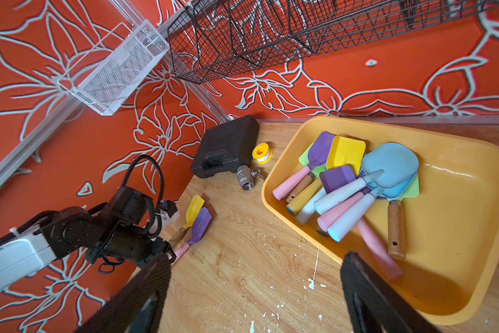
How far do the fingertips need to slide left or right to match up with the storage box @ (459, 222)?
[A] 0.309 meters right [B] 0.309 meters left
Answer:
A
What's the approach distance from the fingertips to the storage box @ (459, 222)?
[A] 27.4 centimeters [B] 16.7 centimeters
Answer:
B
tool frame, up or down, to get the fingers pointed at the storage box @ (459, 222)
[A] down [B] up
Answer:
A
